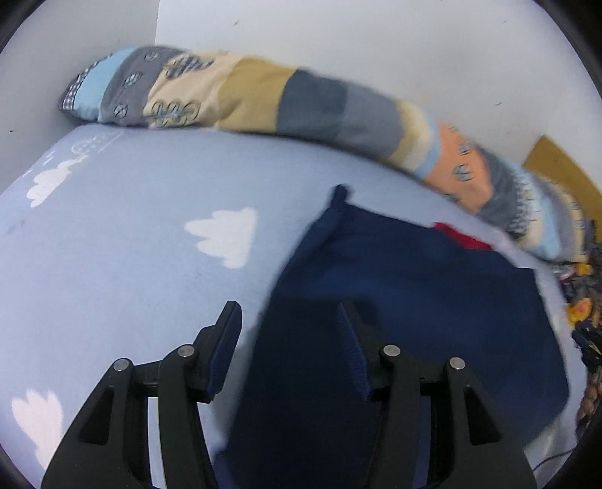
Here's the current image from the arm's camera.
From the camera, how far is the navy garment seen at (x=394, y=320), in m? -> 0.204
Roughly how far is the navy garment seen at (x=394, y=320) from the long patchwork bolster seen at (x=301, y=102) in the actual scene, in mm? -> 384
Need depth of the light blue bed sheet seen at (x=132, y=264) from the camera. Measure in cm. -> 22.9
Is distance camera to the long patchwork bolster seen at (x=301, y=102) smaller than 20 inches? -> Yes
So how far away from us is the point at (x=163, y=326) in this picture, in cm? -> 19.6
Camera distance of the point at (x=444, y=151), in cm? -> 38.4
